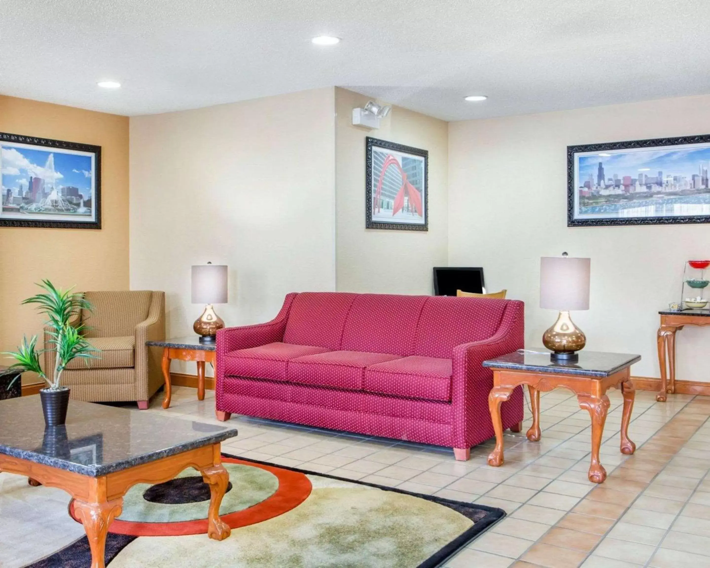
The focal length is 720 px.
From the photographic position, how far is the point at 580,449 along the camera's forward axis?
4.39 meters

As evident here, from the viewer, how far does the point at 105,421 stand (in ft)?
10.3

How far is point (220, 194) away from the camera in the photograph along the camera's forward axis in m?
6.38

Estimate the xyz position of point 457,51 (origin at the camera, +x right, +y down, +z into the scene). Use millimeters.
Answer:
(675, -1526, 4734)

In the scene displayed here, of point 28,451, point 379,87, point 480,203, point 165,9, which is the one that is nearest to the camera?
point 28,451

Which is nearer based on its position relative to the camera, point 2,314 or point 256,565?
point 256,565

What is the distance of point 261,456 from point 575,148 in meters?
4.15

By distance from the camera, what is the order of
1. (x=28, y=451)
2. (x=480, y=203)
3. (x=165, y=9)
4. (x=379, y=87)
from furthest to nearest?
(x=480, y=203), (x=379, y=87), (x=165, y=9), (x=28, y=451)

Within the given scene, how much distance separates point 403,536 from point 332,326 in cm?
249

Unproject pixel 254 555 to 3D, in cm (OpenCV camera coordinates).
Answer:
(-39, 104, 277)

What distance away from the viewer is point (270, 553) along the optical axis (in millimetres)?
2789

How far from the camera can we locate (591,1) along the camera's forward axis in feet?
12.4

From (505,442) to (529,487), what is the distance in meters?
0.90

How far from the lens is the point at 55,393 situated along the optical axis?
9.87 feet

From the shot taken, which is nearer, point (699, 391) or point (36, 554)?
point (36, 554)

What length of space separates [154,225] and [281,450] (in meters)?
3.23

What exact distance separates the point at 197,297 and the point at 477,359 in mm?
2562

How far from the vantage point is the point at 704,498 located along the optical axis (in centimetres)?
348

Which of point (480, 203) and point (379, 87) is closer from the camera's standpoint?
point (379, 87)

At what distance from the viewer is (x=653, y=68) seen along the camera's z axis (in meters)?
5.15

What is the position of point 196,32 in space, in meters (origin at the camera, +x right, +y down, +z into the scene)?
(-0.94, -1.48, 4.25)

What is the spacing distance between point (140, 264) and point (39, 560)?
4447 mm

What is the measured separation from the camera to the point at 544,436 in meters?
4.70
